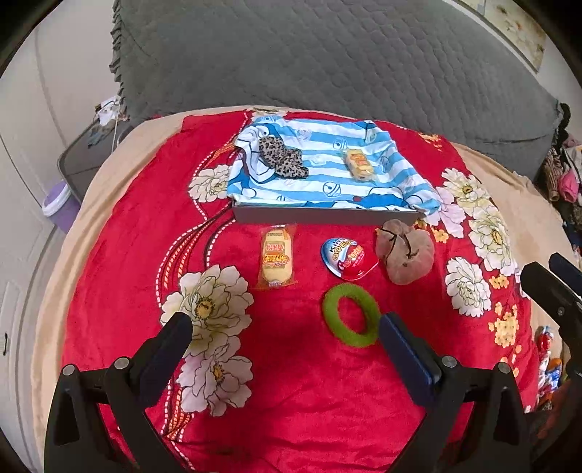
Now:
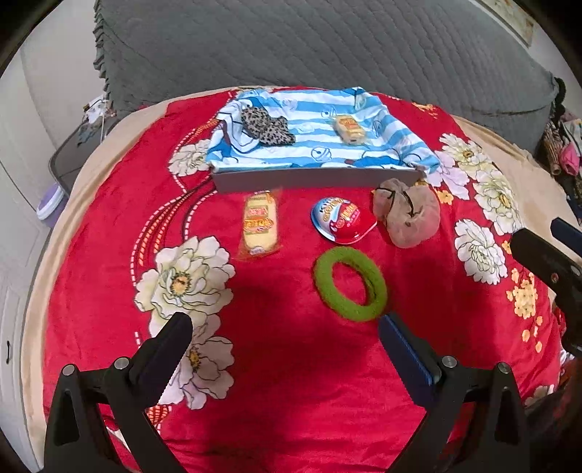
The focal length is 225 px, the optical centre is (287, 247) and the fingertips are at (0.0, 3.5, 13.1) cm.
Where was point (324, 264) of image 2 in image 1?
[331, 297]
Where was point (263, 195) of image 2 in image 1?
[280, 231]
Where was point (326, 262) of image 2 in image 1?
[333, 296]
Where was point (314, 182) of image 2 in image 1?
[325, 220]
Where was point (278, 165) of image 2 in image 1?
[293, 202]
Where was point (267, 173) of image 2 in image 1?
[283, 209]
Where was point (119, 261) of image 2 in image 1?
[143, 282]
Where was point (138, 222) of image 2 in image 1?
[159, 245]
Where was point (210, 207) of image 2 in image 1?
[230, 236]
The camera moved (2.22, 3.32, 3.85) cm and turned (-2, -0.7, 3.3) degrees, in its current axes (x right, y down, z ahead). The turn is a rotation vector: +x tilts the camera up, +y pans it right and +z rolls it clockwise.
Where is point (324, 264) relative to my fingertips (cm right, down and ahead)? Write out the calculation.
Same point in image 1: (331, 297)
Lens distortion: too large to triangulate
Depth ~ 23.6 cm
Right of the camera = (x - centre x) * depth / focal length = (324 - 287) * 23.6 / 225 = 3.9 cm
Down from the camera = (y - centre y) * depth / focal length = (264 - 247) * 23.6 / 225 = 1.8 cm
From the fingertips = (right, down, depth) - fingertips = (3.9, 1.8, 23.6) - (0.0, 3.5, 13.1) = (3.9, -1.7, 10.5) cm
Between the fingers? no
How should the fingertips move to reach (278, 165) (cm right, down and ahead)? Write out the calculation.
Same point in image 1: (293, 202)
Lens distortion: too large to triangulate
Depth ~ 29.2 cm
Right of the camera ~ -1.3 cm
Down from the camera ~ -11.3 cm
From the fingertips = (right, down, depth) - fingertips = (-1.3, -11.3, 29.2) - (0.0, 3.5, 13.1) = (-1.3, -14.8, 16.1) cm
Between the fingers? no
